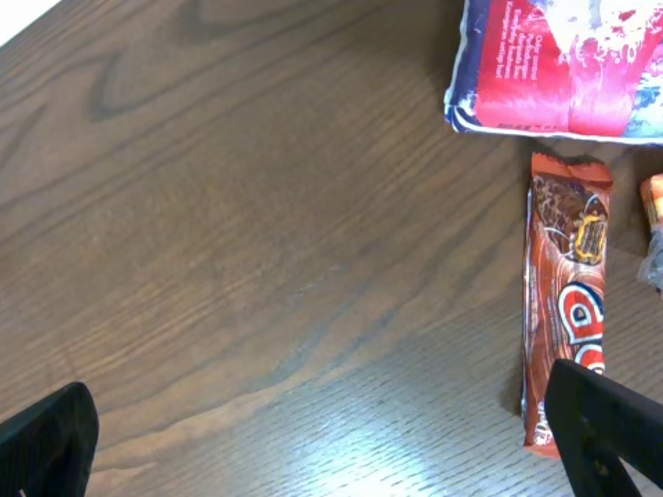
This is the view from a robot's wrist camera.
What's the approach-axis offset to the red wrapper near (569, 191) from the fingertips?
Approx. 7.3 inches
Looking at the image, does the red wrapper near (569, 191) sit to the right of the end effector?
Yep
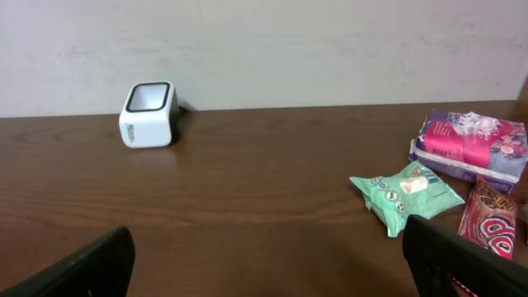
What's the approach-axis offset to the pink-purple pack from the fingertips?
Approx. 10.0 inches
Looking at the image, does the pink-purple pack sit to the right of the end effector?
Yep
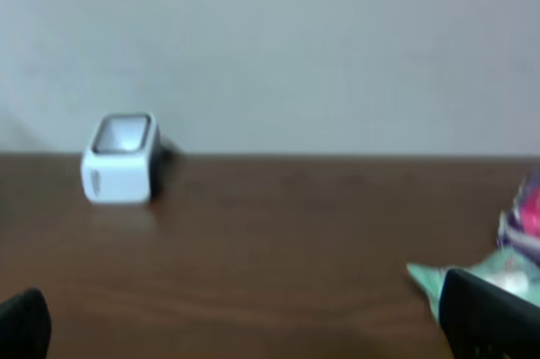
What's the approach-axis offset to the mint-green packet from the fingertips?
Approx. 7.8 inches
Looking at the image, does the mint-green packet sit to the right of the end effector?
Yep
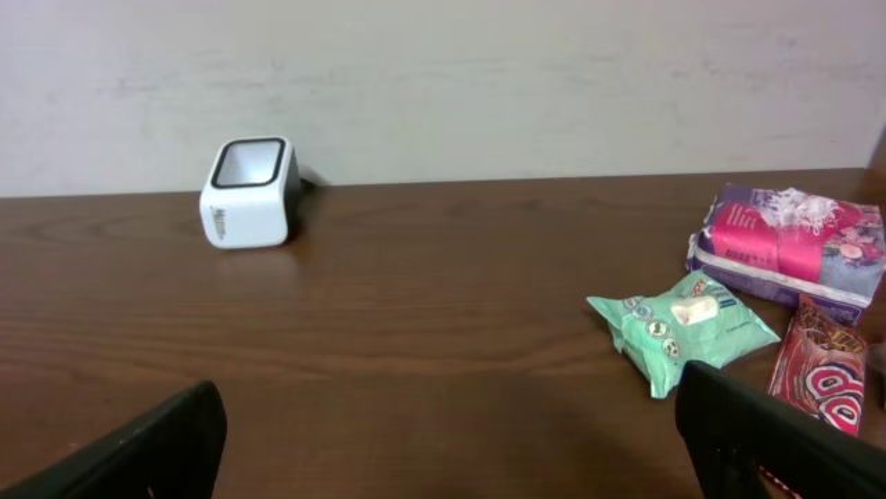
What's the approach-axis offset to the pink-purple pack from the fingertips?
Approx. 10.0 inches
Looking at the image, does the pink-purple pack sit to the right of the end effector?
Yep
